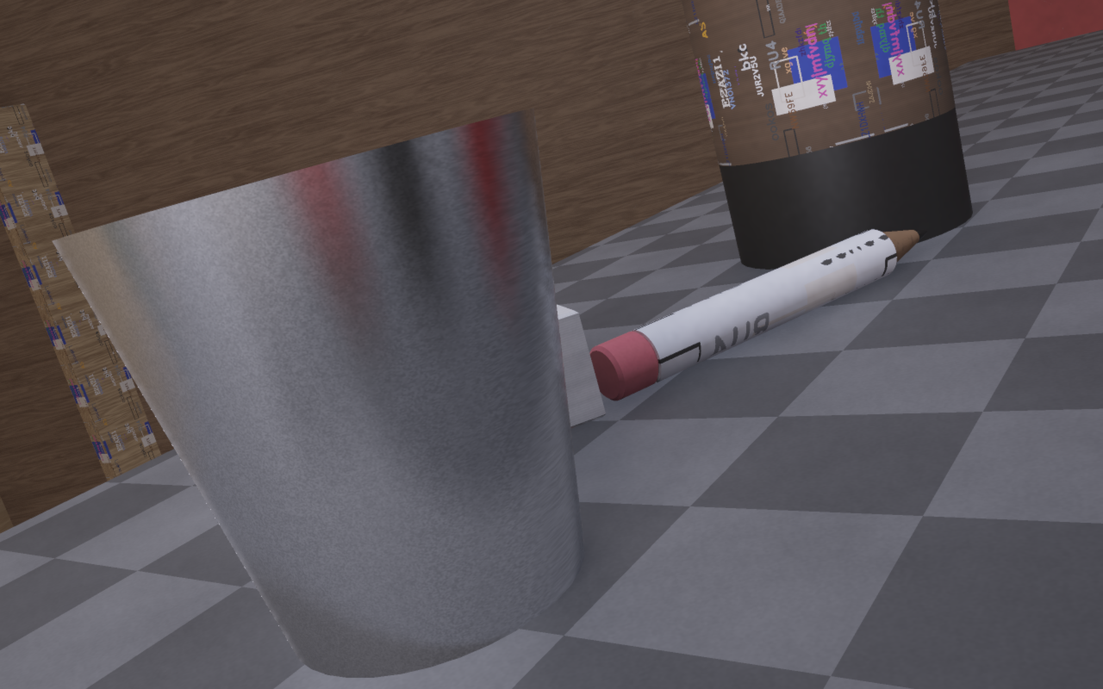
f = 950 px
Input: Tell me the width of the marker in the real world. (in centimeters)
Output: 1.5 cm
Input: what is distance between the cup seen at (364, 388) and the marker seen at (745, 311)
(in centimeters)
Output: 15.6 cm
Input: How far into the scene is the marker, counting from the camera? (in centimeters)
Output: 26.4 cm
Input: How much distance separates the camera from the cup? (in centimeters)
Output: 13.0 cm
